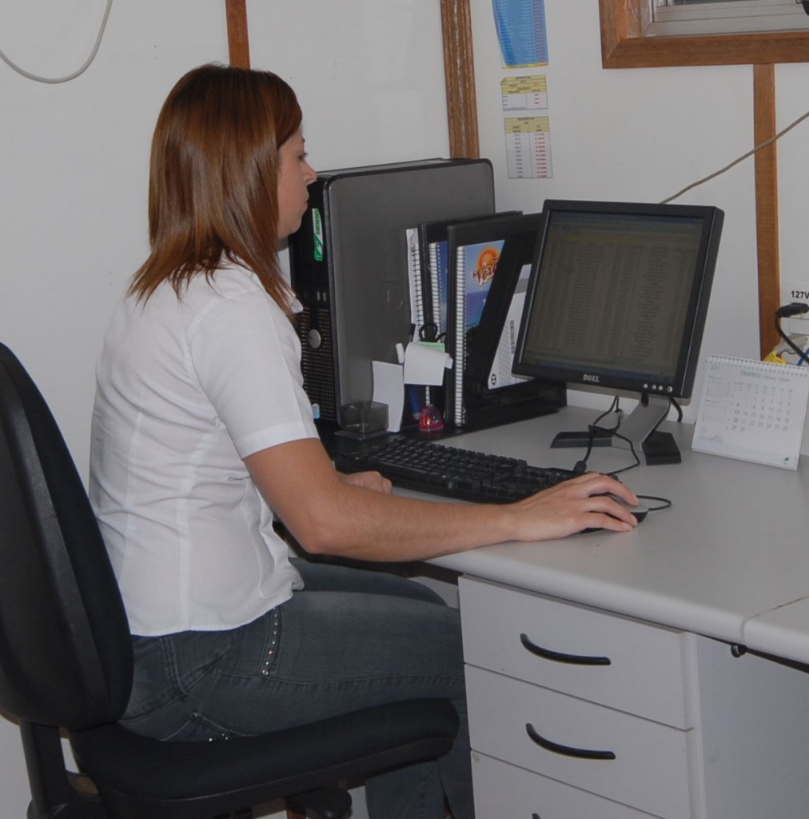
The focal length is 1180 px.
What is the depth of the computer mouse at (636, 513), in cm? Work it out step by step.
Edges: (580, 532), (645, 519)
Actual size ≈ 9.1 cm
Apparent size = sqrt((645 - 580)^2 + (532 - 519)^2) = 66 px
Depth = focal length * actual size / apparent size = 1180 * 9.1 / 66 = 162.7 cm
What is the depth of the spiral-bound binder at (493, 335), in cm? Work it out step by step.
Edges: (479, 221), (508, 424)
Actual size ≈ 37.3 cm
Apparent size = sqrt((508 - 479)^2 + (424 - 221)^2) = 205 px
Depth = focal length * actual size / apparent size = 1180 * 37.3 / 205 = 214.7 cm
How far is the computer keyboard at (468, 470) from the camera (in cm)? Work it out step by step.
Edges: (335, 437), (558, 484)
Actual size ≈ 35.1 cm
Apparent size = sqrt((558 - 335)^2 + (484 - 437)^2) = 228 px
Depth = focal length * actual size / apparent size = 1180 * 35.1 / 228 = 181.7 cm
